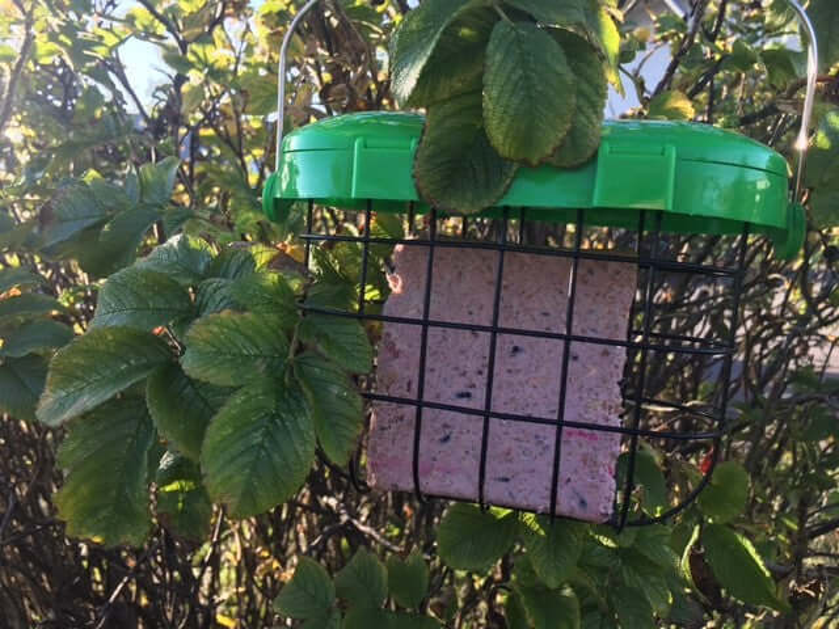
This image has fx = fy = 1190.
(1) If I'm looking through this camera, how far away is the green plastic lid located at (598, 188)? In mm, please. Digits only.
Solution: 390
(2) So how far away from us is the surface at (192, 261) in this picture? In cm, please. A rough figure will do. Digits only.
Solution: 46
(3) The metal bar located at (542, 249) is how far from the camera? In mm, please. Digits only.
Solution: 421
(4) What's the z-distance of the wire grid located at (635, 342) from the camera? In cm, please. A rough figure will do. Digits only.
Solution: 48
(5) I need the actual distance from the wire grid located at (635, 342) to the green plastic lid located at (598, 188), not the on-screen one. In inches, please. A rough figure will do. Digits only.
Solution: 4
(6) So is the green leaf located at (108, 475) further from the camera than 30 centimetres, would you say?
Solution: Yes.
